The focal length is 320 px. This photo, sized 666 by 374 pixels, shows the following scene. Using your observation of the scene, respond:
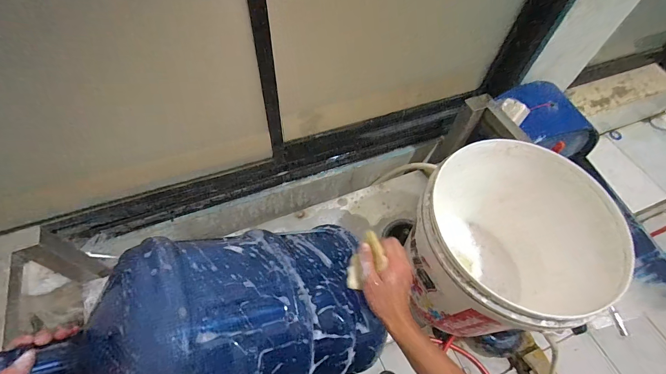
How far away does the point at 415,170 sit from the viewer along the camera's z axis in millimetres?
954

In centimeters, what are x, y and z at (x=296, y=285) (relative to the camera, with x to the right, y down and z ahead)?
(-5.0, 13.2, 43.5)

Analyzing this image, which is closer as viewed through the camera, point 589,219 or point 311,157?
point 589,219

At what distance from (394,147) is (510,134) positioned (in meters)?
0.330

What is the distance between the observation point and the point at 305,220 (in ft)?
2.685

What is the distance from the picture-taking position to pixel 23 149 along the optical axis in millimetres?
717

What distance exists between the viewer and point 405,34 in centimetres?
119.5

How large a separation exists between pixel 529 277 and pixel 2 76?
1133 millimetres

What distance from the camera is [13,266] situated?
54.4cm

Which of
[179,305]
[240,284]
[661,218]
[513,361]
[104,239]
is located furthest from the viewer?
[661,218]

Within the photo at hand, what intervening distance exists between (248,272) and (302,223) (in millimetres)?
395

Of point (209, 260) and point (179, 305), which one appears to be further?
point (209, 260)

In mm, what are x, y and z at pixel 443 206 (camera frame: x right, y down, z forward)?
(275, 50, 809)

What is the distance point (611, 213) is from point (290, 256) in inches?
20.24

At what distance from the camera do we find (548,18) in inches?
31.44

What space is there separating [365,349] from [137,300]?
1.069 ft

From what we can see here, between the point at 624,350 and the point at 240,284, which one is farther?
the point at 624,350

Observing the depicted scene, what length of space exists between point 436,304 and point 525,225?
0.836 feet

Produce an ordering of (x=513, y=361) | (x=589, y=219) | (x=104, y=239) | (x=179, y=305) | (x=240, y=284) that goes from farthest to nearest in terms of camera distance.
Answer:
(x=513, y=361) → (x=104, y=239) → (x=589, y=219) → (x=240, y=284) → (x=179, y=305)

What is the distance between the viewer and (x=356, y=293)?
1.616 feet

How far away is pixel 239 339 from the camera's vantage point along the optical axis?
0.374 meters

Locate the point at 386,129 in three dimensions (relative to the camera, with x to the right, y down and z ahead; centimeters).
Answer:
(15.8, -17.3, 96.9)

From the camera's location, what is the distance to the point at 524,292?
0.706 m
